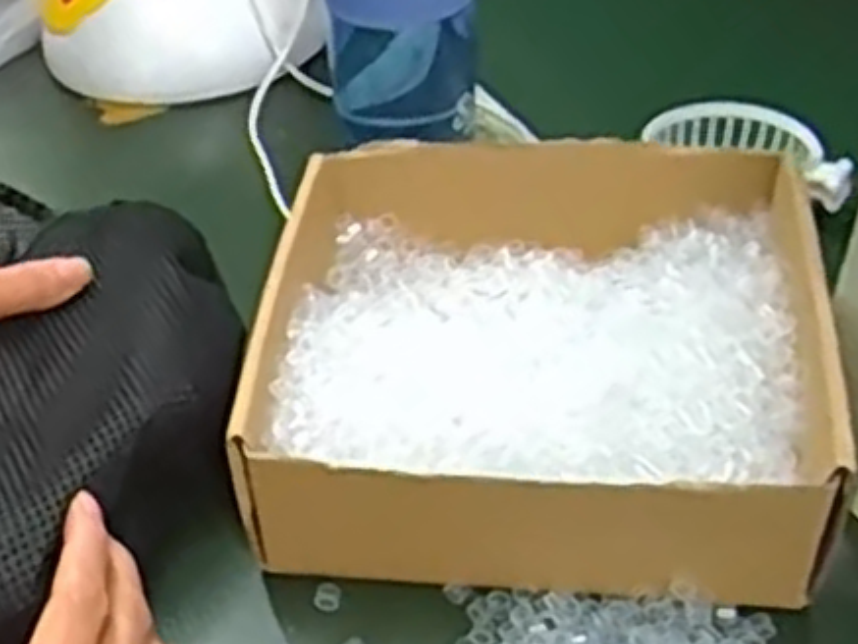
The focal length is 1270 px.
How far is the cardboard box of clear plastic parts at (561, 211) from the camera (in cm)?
52.2
